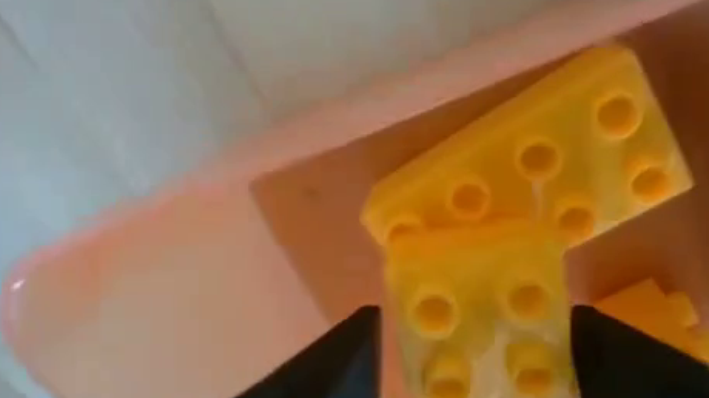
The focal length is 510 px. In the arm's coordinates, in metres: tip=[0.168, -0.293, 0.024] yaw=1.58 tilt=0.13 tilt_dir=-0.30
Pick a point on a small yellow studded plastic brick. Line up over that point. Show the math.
Small yellow studded plastic brick: at (661, 315)
Spot straight below the gripper: (470, 336)
Offset right in the picture ≈ 0.054 m
Offset up in the picture ≈ -0.013 m (measured parallel to the ground, though from here the point appears above the landing spot)
Picture right, in the arm's axes = (cos(yaw), sin(yaw)) = (cos(1.58), sin(1.58)) = (-0.009, 1.000)
Picture up, in the arm's axes = (-sin(yaw), cos(yaw)) = (-1.000, -0.009)
Move = offset right × picture right + offset up × picture up = 0.054 × (-0.009, 1.000) + (-0.013) × (-1.000, -0.009) = (0.013, 0.054) m
Goal = tip + move = (0.168, -0.293) + (0.013, 0.054) = (0.181, -0.239) m
Distance to move = √(0.013² + 0.054²) = 0.056 m
Lined up before the move (within 0.02 m)? 0.056 ≥ 0.02, so no
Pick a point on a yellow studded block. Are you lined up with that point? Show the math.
Yellow studded block: at (566, 159)
Spot straight below the gripper: (470, 336)
Offset right in the picture ≈ 0.019 m
Offset up in the picture ≈ 0.035 m
Picture right, in the arm's axes = (cos(yaw), sin(yaw)) = (cos(1.58), sin(1.58)) = (-0.009, 1.000)
Picture up, in the arm's axes = (-sin(yaw), cos(yaw)) = (-1.000, -0.009)
Move = offset right × picture right + offset up × picture up = 0.019 × (-0.009, 1.000) + 0.035 × (-1.000, -0.009) = (-0.035, 0.019) m
Goal = tip + move = (0.168, -0.293) + (-0.035, 0.019) = (0.133, -0.274) m
Distance to move = √((-0.035)² + 0.019²) = 0.040 m
Lined up (within 0.02 m)? 0.040 ≥ 0.02, so no
